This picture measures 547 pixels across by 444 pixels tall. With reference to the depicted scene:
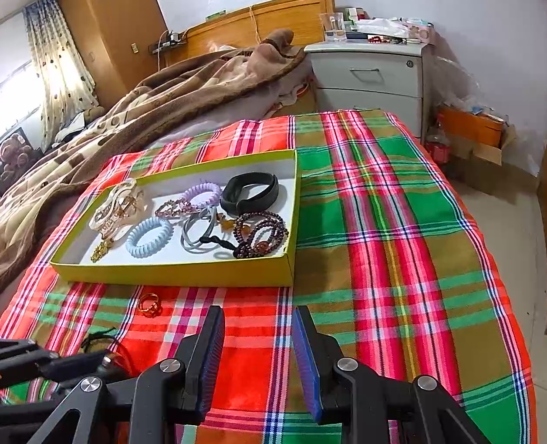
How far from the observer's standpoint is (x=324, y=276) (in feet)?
0.634

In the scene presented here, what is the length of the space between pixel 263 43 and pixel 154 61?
139.2 centimetres

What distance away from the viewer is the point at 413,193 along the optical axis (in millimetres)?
239

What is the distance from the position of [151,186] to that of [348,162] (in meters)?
0.250

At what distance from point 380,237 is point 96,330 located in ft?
0.867

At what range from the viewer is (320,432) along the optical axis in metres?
0.112

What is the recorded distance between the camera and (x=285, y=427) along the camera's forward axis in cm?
11.7

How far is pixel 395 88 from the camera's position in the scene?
28.48 inches

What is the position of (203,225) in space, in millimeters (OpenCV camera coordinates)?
(-70, 3, 263)

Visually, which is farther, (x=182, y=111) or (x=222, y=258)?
(x=182, y=111)

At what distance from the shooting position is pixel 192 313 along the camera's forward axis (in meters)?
0.192

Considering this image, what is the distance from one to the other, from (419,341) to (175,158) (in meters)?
0.403

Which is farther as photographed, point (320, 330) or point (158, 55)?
point (158, 55)

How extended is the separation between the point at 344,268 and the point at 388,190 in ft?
0.347

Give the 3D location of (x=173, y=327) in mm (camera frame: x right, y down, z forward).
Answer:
(-76, 80, 183)

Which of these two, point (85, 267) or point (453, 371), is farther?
point (85, 267)

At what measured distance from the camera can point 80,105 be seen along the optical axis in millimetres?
1934

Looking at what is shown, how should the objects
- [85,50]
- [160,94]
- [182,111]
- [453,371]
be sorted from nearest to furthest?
[453,371] < [182,111] < [160,94] < [85,50]

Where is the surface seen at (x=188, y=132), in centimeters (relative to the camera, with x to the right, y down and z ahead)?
(-21.4, -23.6, 64.2)

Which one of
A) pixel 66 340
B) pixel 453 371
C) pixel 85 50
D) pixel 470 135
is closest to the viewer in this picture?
pixel 453 371

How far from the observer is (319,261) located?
0.205m

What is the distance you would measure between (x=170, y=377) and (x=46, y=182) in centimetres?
108.2

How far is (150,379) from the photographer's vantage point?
0.064 meters
